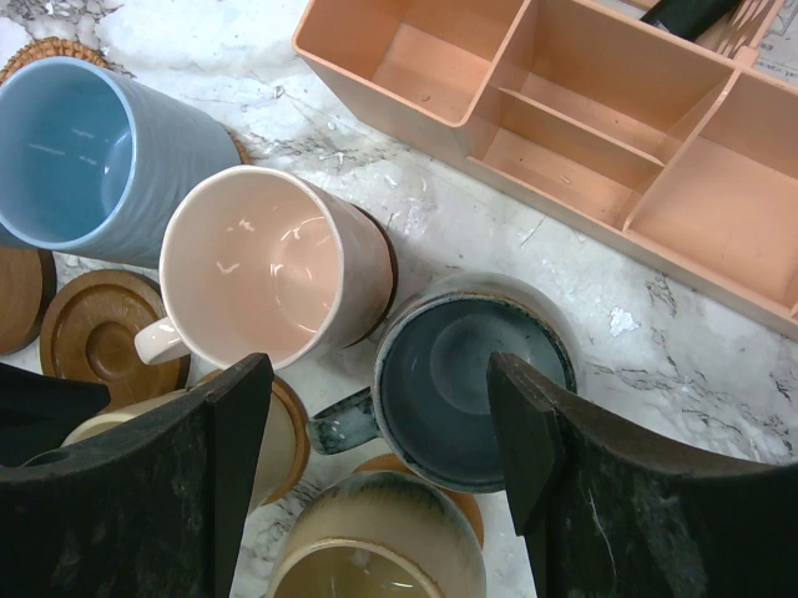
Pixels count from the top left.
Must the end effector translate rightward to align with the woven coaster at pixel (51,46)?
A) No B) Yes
A)
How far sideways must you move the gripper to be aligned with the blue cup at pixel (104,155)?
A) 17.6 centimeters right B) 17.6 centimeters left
B)
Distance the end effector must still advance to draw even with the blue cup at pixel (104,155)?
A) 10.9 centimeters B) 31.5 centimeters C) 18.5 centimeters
C)
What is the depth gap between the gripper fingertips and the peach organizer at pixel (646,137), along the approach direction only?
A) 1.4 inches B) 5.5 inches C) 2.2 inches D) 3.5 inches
B)
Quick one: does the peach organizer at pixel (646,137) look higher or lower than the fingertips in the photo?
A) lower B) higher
B)
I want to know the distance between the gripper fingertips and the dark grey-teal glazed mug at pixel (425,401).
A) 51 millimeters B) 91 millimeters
B)
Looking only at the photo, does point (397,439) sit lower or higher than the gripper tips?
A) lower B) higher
A)
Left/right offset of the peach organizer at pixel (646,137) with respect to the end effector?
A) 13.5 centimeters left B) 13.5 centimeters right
B)
